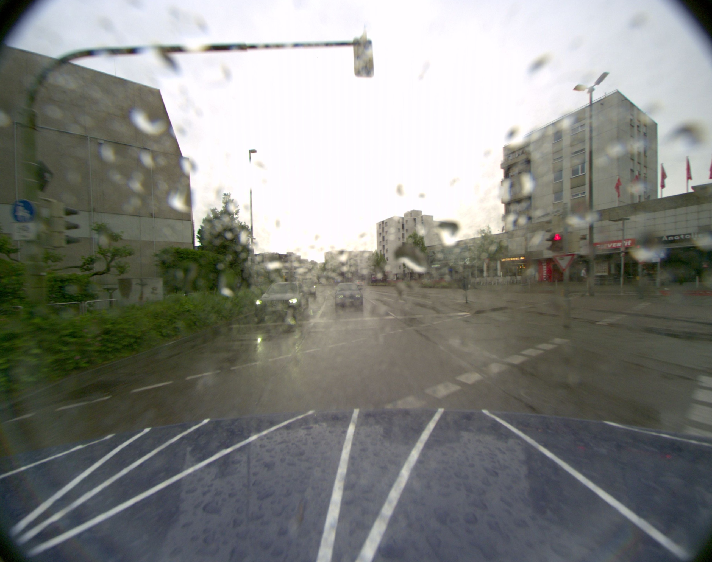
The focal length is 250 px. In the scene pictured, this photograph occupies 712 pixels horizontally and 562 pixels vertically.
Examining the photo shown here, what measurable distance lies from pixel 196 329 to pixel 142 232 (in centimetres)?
1439

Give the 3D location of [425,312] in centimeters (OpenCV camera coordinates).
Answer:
(334, 138, 1221)

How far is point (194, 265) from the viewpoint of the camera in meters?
16.5

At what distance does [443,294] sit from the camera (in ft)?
72.0

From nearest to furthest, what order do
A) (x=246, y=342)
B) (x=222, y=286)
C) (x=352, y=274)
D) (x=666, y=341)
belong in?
1. (x=246, y=342)
2. (x=222, y=286)
3. (x=666, y=341)
4. (x=352, y=274)

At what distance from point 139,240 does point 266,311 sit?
13757mm

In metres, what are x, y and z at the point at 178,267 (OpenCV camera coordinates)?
(-11.01, -1.00, 15.36)

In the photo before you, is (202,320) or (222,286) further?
(222,286)

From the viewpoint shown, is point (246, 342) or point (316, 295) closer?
point (246, 342)

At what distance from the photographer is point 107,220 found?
16.2 metres

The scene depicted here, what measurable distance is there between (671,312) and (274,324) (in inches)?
615

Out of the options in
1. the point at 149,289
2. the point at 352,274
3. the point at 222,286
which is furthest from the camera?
the point at 352,274

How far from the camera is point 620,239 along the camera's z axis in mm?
25102

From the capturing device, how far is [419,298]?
1891cm

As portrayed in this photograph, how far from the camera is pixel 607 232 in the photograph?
26046 mm

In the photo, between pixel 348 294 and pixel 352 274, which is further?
pixel 352 274

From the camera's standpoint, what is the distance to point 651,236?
76.8 feet

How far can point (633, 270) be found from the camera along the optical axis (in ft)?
94.7

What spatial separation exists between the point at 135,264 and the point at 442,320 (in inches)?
785

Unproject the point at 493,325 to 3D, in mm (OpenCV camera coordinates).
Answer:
(4627, 1408, 8499)

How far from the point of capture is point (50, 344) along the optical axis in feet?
13.7

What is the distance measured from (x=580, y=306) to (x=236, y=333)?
52.6 ft

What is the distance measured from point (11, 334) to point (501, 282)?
120ft
